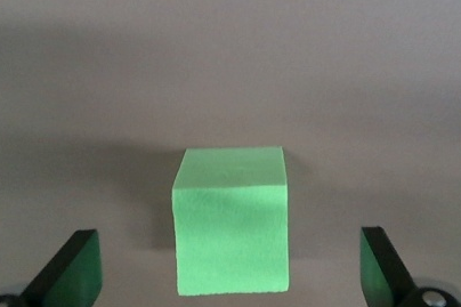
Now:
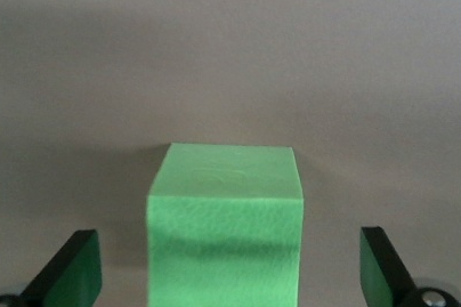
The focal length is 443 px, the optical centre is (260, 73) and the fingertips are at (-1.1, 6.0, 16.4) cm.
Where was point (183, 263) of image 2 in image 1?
[201, 237]
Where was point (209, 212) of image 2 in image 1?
[218, 199]
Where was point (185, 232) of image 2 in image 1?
[201, 214]
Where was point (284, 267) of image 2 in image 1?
[276, 237]
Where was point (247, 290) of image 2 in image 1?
[249, 256]
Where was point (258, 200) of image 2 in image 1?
[253, 187]
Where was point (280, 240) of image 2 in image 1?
[272, 216]
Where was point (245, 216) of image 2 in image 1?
[245, 200]
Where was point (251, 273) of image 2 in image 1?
[252, 243]
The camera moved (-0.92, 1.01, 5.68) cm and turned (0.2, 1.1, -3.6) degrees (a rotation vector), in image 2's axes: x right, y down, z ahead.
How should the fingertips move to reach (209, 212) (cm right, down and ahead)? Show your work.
In image 1: (218, 199)
Lens distortion: small, but the parallax is too slight for a reliable depth
Estimated depth ≈ 15.4 cm
Right of the camera = (x - centre x) * depth / focal length = (209 - 260) * 15.4 / 443 = -1.8 cm
Down from the camera = (y - centre y) * depth / focal length = (212 - 73) * 15.4 / 443 = 4.8 cm
From the fingertips = (right, down, depth) - fingertips = (-1.8, 4.8, 15.4) - (-1.1, 6.0, 16.4) = (-0.7, -1.2, -1.0) cm
Is that point where the fingertips would close? maybe
